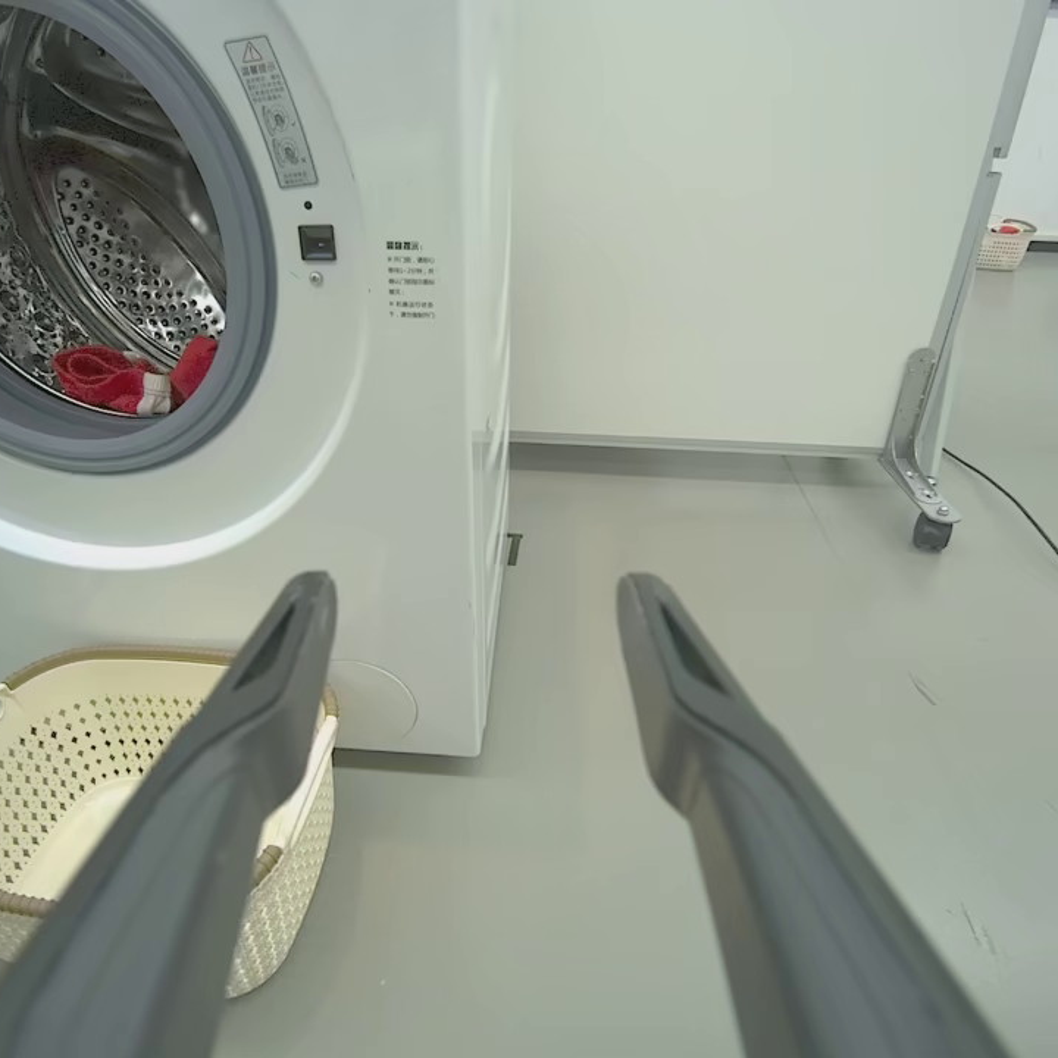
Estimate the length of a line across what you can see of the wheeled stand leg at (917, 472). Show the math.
True span ≈ 24.6 cm
Opposite edges: (904, 373), (928, 551)
Apparent span = √((928 - 904)² + (551 - 373)²) = 180 px
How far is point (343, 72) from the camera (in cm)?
36.1
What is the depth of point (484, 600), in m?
0.581
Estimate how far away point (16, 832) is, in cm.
54.6
